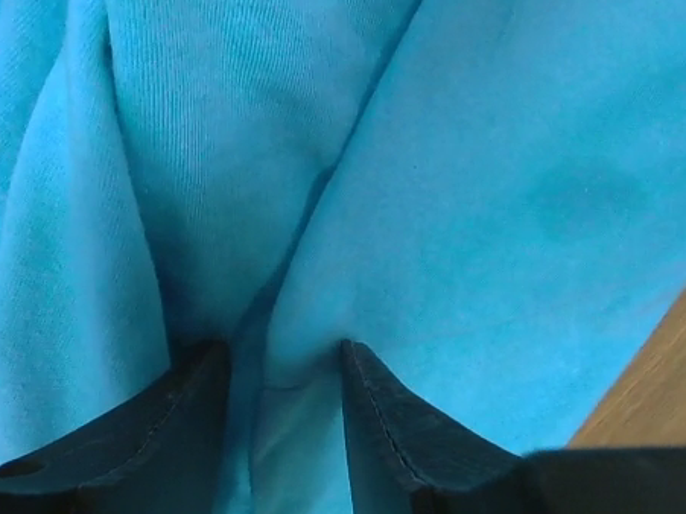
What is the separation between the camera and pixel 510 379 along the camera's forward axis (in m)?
0.161

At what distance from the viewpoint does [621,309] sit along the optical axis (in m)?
0.159

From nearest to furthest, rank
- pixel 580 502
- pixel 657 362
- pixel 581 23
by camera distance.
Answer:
pixel 580 502 → pixel 581 23 → pixel 657 362

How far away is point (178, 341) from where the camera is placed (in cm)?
12.8

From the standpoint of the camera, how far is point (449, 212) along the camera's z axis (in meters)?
0.138

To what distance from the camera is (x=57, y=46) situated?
0.099 meters

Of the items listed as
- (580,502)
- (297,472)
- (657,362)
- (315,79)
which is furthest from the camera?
(657,362)

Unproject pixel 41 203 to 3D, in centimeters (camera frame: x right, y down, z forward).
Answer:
(-5.2, -0.9, 10.1)

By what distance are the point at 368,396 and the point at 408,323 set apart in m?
0.047

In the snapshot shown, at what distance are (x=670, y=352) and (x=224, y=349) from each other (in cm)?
13.1

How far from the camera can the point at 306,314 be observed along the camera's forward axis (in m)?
0.132

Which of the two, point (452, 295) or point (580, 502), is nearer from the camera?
point (580, 502)

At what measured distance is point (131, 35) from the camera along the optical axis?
0.304ft

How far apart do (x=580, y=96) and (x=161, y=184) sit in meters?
0.093

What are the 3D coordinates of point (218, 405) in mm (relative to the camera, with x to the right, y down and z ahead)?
(-27, 32, 126)

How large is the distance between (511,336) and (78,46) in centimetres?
11.9

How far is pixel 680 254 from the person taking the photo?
154 millimetres

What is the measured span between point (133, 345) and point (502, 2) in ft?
0.319

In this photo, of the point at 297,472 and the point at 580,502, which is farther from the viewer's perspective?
the point at 297,472

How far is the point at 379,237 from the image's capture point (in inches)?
5.23

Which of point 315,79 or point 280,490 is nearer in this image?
point 315,79

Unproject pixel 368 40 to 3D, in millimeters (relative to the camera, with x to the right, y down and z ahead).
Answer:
(5, -40, 111)
